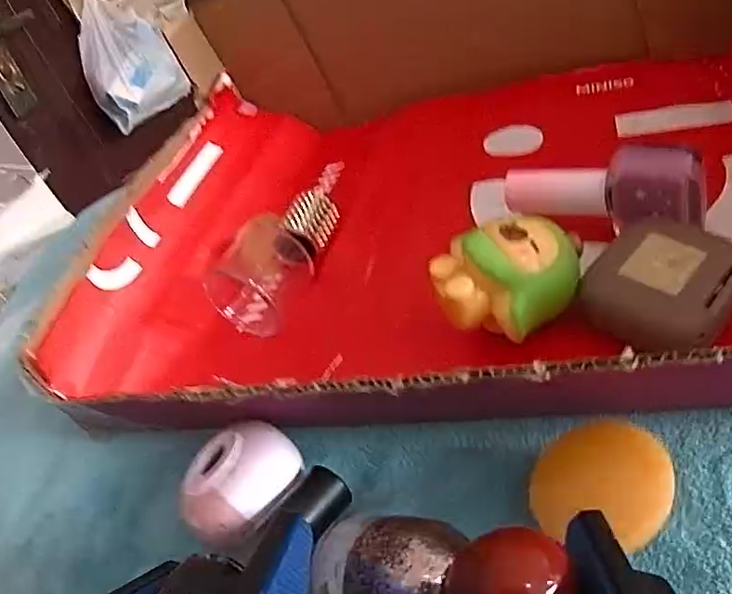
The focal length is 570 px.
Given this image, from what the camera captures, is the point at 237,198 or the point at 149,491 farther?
the point at 237,198

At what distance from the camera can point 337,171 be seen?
0.358m

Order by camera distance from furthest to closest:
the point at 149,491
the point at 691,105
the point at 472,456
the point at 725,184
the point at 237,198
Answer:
the point at 237,198, the point at 691,105, the point at 149,491, the point at 725,184, the point at 472,456

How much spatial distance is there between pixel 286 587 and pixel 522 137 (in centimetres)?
26.2

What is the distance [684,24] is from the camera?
275mm

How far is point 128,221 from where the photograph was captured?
0.309m

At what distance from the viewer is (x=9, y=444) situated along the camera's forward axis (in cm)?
32.4

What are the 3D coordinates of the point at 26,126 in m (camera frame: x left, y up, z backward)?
(0.603, 0.319, -0.851)

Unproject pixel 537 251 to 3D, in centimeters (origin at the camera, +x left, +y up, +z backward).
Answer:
(-5.3, 1.5, -17.3)

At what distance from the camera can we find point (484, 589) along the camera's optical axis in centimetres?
9.0

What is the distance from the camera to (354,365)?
21.6 cm

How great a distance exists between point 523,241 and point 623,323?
0.133ft

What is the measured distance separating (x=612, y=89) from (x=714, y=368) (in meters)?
0.239

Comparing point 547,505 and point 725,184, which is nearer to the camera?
point 547,505

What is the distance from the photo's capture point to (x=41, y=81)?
2.893ft

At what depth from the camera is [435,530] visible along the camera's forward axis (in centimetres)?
11.5

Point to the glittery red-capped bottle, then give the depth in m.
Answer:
[436, 585], 0.102 m

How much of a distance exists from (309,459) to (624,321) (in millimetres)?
117
